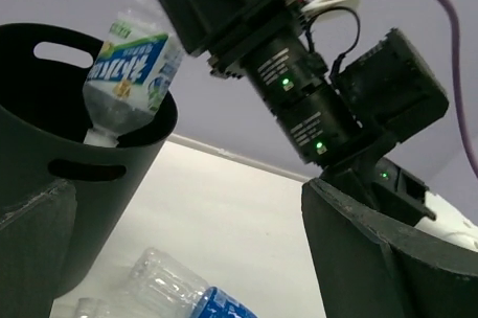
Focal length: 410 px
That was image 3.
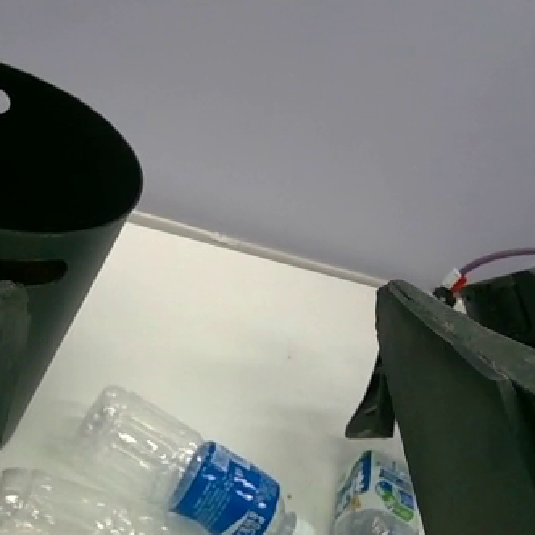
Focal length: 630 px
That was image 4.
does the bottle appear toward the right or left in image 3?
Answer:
Left.
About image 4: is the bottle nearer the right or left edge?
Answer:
Left.
